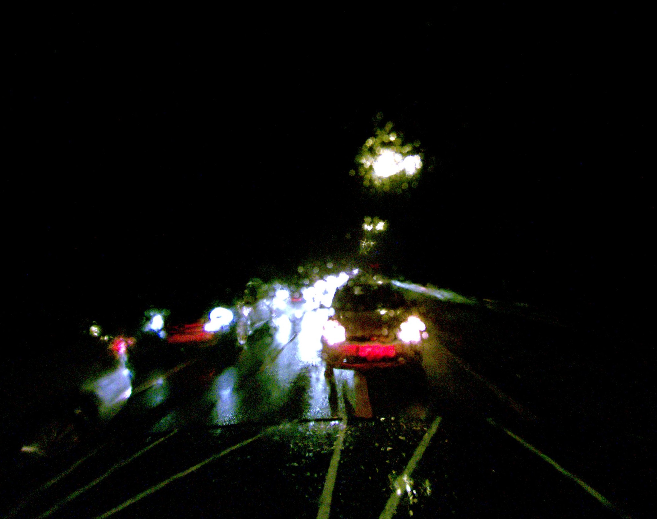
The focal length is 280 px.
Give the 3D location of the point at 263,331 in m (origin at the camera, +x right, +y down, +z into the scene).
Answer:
(-2.03, 2.26, 8.84)

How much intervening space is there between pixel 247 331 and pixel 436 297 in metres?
7.96

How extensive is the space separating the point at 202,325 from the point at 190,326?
0.21 meters

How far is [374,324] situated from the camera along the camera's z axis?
436 cm

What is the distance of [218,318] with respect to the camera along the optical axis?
5.91 metres

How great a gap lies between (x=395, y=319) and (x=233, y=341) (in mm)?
3610

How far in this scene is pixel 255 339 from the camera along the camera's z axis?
7.83 metres

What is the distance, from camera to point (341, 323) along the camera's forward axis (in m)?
4.60

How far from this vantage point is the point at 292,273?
61.9 meters

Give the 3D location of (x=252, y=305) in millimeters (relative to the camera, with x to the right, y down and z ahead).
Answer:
(-1922, 1160, 7140)

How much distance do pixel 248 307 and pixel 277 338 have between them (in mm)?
1271

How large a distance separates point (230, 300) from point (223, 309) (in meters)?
2.85

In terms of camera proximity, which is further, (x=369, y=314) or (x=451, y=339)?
(x=451, y=339)

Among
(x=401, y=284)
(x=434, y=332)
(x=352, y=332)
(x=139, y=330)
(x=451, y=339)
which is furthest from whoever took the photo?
(x=401, y=284)

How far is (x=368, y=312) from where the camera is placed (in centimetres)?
578

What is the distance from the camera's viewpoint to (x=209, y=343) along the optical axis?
567cm

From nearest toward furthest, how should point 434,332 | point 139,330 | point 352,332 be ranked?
point 352,332, point 139,330, point 434,332

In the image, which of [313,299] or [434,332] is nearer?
[434,332]

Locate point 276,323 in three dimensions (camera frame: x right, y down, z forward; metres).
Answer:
(-1.74, 2.16, 9.41)

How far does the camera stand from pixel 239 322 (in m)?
6.52

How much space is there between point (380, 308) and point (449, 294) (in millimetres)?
5081

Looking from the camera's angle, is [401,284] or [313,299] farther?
[401,284]

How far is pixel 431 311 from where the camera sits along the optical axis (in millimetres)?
10557
